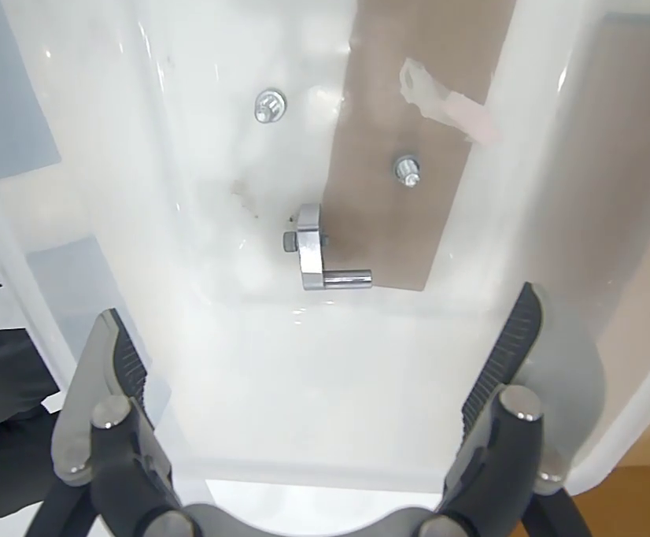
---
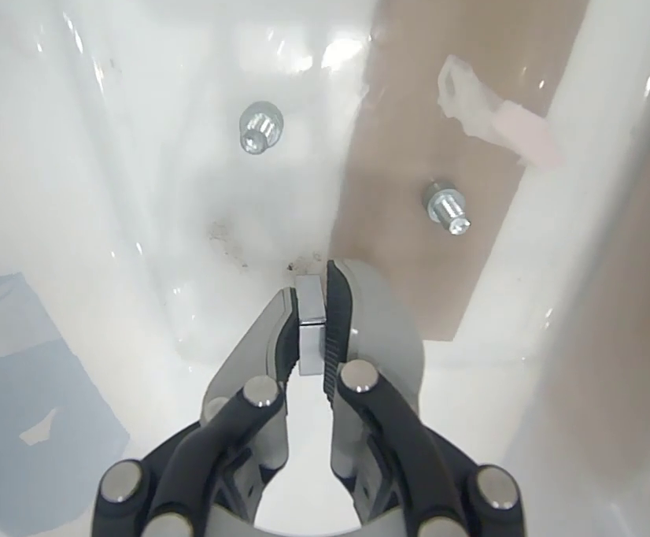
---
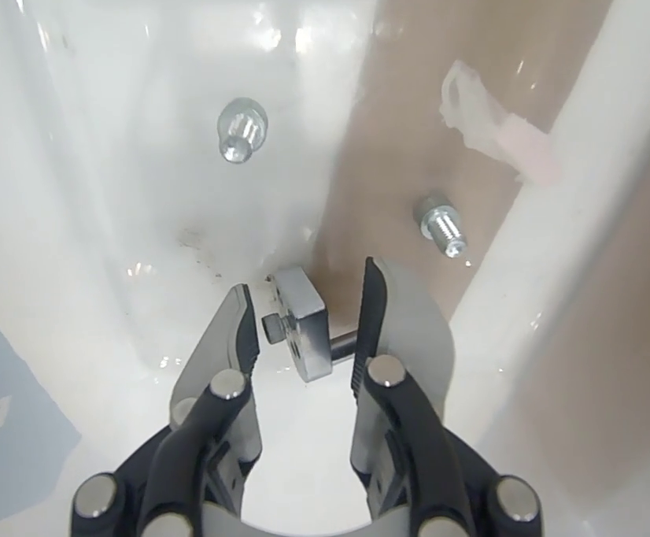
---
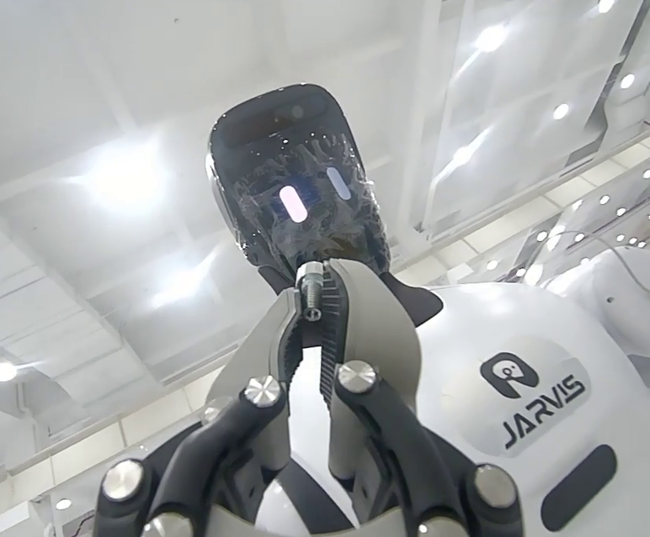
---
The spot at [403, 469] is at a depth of 7.0 centimetres.
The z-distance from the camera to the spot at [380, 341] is 10.3 centimetres.
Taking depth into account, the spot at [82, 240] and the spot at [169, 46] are 211.5 centimetres apart.
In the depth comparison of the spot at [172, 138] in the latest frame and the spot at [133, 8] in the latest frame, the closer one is the spot at [133, 8] in the latest frame.
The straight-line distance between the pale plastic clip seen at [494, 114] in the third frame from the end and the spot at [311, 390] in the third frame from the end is 14.1 centimetres.
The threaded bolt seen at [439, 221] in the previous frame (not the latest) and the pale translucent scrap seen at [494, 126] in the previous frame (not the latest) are 3.0 centimetres apart.
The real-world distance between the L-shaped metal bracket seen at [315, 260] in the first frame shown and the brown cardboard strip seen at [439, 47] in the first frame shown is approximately 10.0 centimetres.
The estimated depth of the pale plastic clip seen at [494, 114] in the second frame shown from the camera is 12.0 centimetres.
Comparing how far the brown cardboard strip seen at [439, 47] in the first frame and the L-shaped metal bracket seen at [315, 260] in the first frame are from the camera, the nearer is the brown cardboard strip.
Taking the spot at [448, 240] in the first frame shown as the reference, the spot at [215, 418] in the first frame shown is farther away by 8.4 centimetres.
